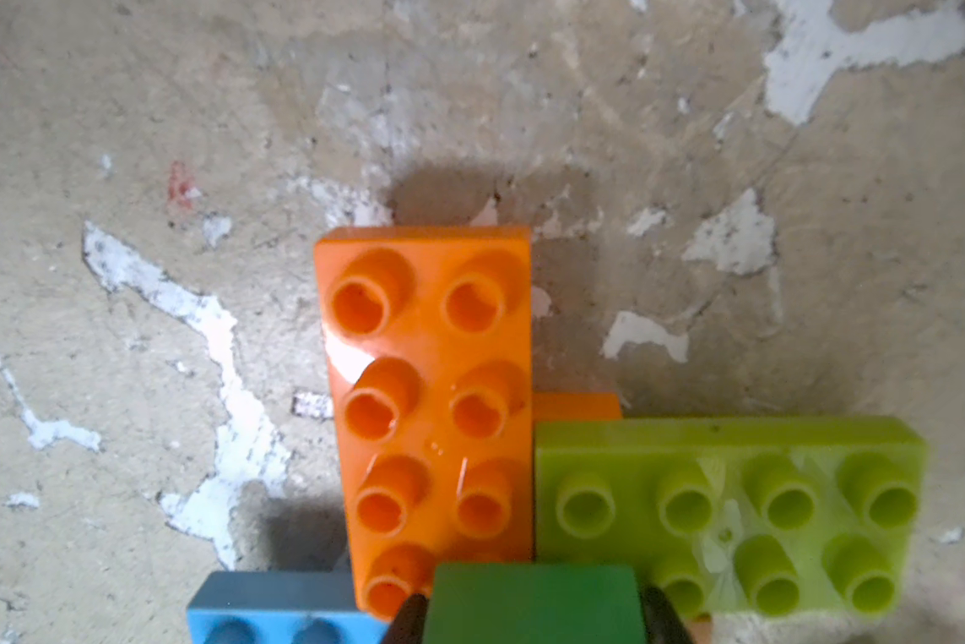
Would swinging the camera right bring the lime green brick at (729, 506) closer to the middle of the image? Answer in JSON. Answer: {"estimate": "yes"}
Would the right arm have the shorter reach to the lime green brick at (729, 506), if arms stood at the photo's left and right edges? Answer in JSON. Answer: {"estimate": "yes"}
